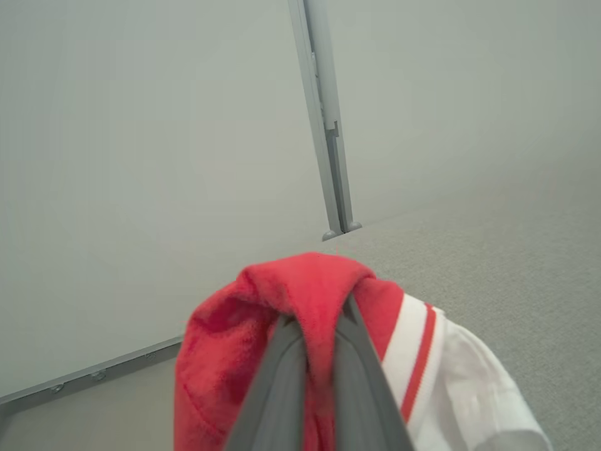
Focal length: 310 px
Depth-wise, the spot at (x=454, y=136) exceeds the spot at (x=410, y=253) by 42.3 cm.
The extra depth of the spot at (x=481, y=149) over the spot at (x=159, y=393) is 12.2 cm.
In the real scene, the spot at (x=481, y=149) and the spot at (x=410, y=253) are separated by 64.2 cm, point to point.
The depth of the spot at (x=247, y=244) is 78.4 cm.
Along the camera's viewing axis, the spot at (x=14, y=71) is 55.0 cm out.
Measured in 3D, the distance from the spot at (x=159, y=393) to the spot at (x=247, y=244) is 43.3 cm.
